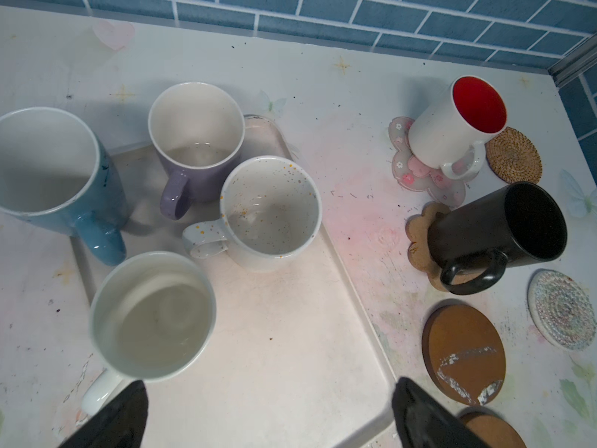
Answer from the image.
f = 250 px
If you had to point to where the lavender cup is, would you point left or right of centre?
left
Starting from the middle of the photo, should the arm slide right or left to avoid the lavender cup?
right
